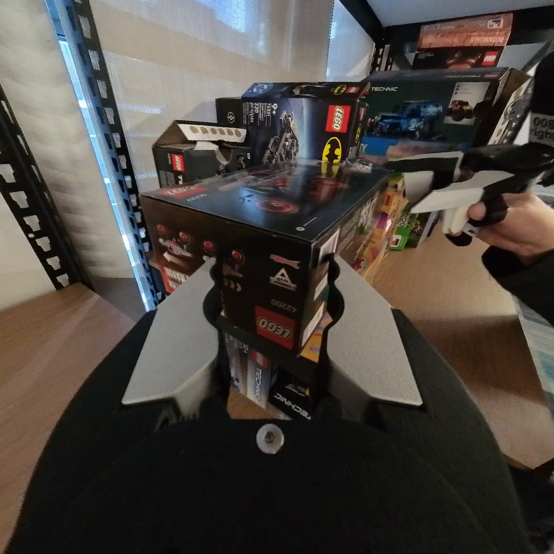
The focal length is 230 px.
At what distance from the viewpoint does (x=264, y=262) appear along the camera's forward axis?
0.13 m

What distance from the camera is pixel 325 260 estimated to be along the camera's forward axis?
13.9 centimetres

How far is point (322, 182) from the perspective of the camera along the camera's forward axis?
0.23 meters

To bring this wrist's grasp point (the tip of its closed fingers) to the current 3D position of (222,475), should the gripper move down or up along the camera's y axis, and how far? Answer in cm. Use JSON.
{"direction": "down", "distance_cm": 5.3}

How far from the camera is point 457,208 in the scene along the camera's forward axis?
0.24 metres

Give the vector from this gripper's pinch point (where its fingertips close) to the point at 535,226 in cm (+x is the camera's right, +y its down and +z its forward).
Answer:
(27.7, -4.0, 9.6)

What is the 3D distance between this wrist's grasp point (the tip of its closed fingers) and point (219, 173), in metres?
0.26

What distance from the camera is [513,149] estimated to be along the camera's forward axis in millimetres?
260

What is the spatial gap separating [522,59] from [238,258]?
183.3cm

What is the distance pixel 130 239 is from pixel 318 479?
477 millimetres

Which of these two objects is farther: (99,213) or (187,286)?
(99,213)

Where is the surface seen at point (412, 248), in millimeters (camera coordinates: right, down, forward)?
(326, -68, 558)

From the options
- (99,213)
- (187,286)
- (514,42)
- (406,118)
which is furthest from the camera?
(514,42)

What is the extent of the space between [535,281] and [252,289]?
352 mm

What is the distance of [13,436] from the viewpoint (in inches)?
7.47

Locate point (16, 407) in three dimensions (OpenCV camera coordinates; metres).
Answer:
(-0.234, 0.117, 0.208)

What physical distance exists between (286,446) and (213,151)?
36.8cm

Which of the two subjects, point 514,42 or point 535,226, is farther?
point 514,42

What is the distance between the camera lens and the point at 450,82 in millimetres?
442

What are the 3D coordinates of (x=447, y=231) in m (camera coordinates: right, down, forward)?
(0.193, -0.051, 0.263)

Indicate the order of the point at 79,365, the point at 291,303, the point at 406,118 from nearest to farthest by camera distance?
the point at 291,303, the point at 79,365, the point at 406,118

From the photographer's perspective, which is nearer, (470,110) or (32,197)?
(32,197)

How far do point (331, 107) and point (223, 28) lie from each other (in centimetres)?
32.6

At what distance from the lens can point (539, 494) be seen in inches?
7.09

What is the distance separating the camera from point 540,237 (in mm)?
254

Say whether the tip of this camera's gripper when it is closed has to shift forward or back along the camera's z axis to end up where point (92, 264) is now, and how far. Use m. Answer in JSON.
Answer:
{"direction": "forward", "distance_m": 0.236}

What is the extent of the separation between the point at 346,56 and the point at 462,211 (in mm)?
899
